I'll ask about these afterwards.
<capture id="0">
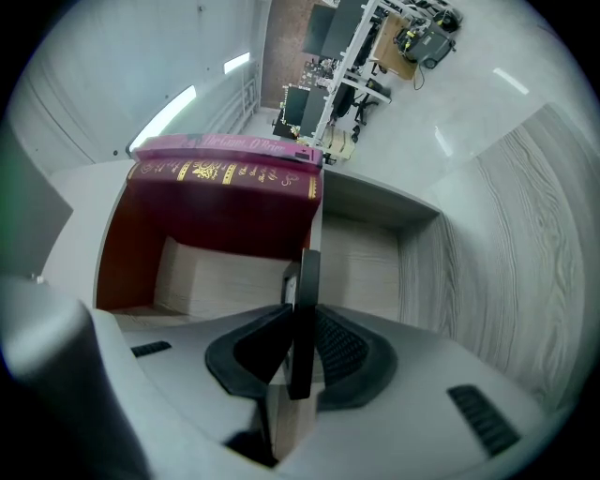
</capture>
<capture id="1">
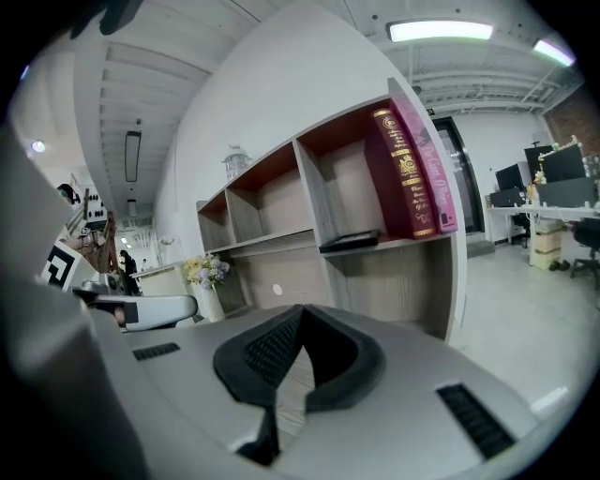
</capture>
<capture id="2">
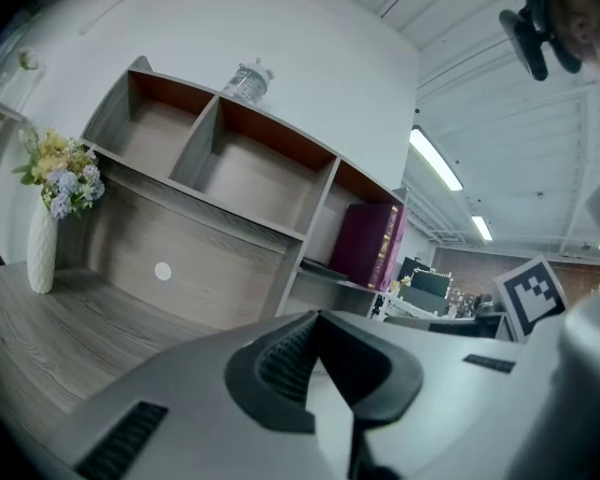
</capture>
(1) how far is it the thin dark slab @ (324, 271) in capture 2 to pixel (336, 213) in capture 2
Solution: 22.6 cm
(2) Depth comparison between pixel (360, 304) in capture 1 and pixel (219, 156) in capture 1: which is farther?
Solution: pixel (219, 156) in capture 1
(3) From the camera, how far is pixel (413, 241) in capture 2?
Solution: 380.6 cm
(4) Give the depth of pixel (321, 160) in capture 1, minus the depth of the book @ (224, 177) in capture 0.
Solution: 28.3 cm
